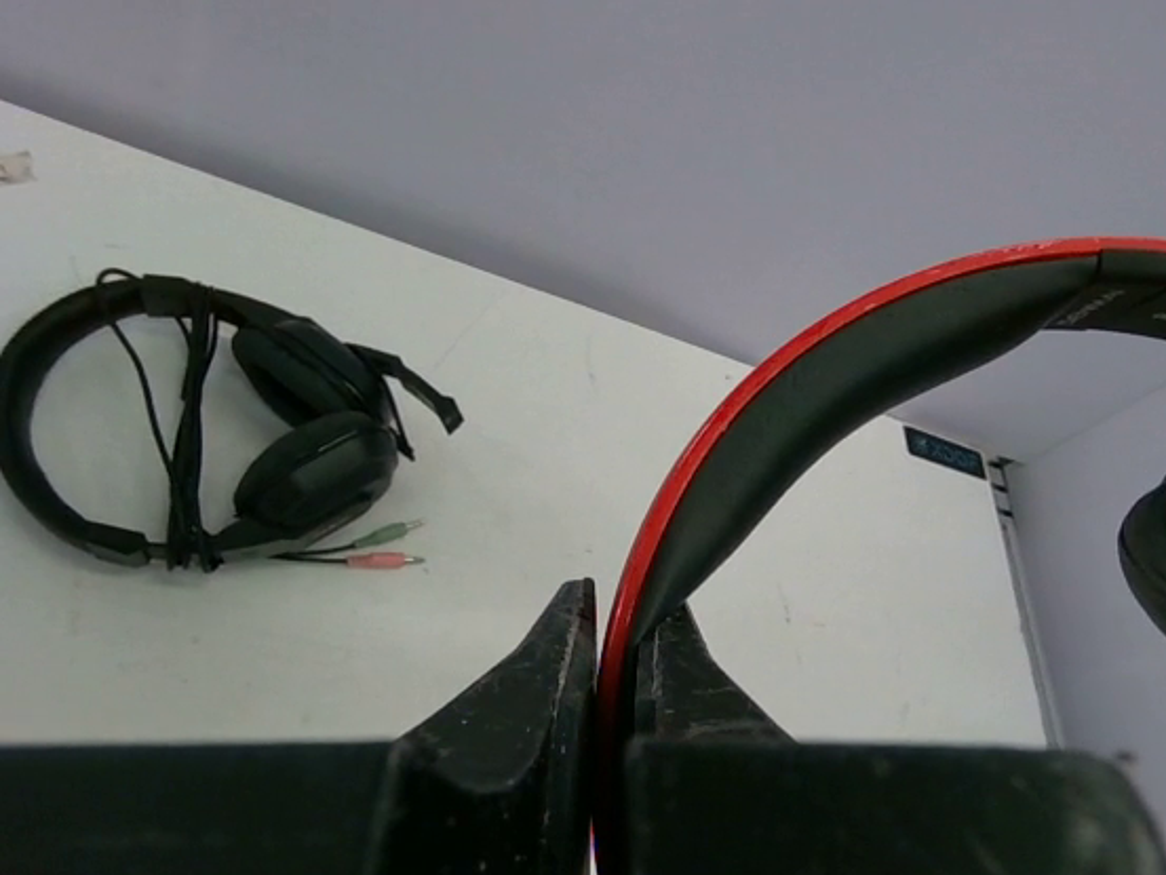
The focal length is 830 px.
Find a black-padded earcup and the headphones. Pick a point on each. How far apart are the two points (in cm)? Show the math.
Black-padded earcup: pixel (302, 370), depth ≈ 44.6 cm
Headphones: pixel (325, 473), depth ≈ 43.0 cm
Gap across the image ≈ 6.0 cm
Depth gap = 44.6 - 43.0 = 1.6 cm
Distance = sqrt(gap across the image^2 + depth gap^2) = sqrt(6.0^2 + 1.6^2) = 6.2 cm
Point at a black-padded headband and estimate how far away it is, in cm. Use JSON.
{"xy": [81, 315], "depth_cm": 43.2}
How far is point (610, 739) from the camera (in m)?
0.111
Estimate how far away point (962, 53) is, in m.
0.489
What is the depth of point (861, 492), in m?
0.738
